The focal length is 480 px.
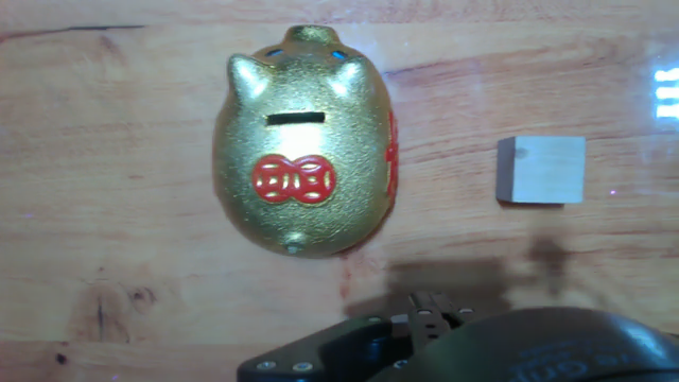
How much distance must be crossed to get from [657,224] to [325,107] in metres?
0.303

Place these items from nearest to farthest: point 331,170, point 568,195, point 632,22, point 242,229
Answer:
point 331,170 < point 242,229 < point 568,195 < point 632,22

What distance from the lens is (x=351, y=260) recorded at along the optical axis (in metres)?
0.412

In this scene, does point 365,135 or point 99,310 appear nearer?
point 365,135

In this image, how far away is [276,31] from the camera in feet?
1.326

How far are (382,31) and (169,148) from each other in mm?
206

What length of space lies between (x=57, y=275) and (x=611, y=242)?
18.72 inches

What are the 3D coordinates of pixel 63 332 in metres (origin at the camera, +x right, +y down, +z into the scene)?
(-0.249, 0.123, 0.424)

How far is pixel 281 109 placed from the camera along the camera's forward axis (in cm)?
29.0

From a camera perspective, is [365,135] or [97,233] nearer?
[365,135]

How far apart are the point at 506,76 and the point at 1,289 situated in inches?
18.67

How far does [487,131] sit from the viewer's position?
1.316ft

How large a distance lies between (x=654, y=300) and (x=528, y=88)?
0.207 metres

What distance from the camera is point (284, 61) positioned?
303 millimetres

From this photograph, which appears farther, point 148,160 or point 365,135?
point 148,160

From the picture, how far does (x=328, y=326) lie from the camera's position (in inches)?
16.38

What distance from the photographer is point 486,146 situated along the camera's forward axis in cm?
40.2

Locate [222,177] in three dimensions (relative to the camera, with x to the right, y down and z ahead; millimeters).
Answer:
(-80, -10, 310)

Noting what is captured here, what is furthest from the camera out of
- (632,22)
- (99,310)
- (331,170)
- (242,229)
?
(99,310)

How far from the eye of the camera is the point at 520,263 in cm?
40.7

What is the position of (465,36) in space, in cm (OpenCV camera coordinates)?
(9.8, -12.9, 39.8)

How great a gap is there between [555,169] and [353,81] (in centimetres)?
16.9

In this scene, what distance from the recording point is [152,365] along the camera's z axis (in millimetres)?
422
